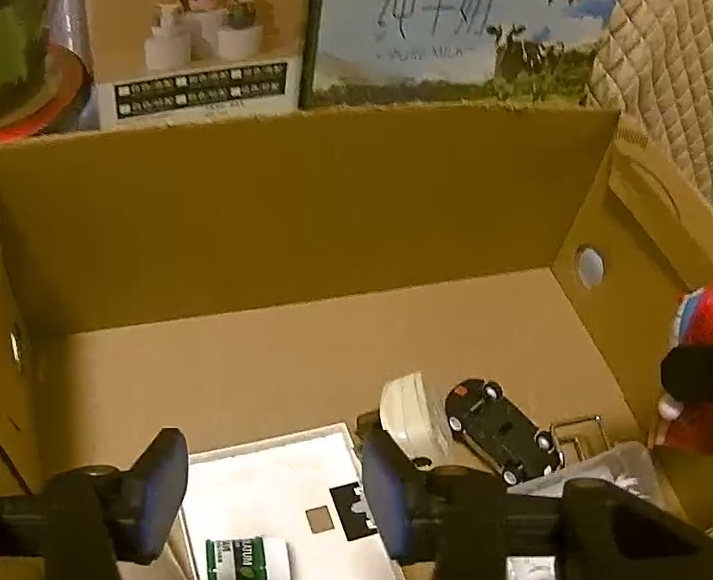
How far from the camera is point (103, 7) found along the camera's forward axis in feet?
0.947

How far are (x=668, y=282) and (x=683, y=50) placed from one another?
499 millimetres

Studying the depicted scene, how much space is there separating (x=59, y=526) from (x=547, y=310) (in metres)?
0.351

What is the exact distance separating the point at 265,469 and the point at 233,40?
0.238 meters

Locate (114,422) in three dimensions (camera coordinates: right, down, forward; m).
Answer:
(-0.117, 0.065, 0.286)

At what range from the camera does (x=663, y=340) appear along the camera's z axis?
0.314 metres

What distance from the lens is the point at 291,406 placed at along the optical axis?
31.1 centimetres

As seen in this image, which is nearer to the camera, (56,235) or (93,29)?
(56,235)

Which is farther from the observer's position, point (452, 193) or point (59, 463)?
point (452, 193)

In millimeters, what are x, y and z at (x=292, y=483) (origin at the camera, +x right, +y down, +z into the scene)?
(-29, 90, 281)

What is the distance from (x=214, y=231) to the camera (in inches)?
11.45

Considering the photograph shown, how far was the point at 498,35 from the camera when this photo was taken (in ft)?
1.381

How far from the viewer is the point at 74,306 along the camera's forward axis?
0.976ft

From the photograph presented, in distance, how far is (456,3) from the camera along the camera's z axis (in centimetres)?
38.2

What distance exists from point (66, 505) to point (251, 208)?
0.217 meters

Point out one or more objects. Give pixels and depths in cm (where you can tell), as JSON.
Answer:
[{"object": "white box", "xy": [196, 8], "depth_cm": 31.5}, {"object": "black toy car", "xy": [500, 430], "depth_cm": 29.9}, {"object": "brown cardboard box", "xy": [276, 195], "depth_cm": 28.7}, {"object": "clear plastic case", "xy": [631, 469]}, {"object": "white booklet", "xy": [292, 514], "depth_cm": 27.1}]

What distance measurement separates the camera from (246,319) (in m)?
0.341

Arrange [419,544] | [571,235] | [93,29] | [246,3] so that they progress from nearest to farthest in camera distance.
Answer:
[419,544] → [93,29] → [246,3] → [571,235]
